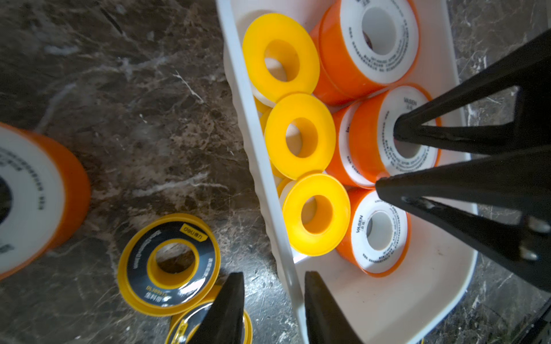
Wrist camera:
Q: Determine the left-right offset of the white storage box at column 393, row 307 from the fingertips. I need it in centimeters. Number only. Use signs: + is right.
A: 9.0
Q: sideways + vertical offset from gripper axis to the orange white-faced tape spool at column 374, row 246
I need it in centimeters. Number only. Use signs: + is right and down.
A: [8.8, 4.3]
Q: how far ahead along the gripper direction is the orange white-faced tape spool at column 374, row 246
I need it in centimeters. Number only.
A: 6.1
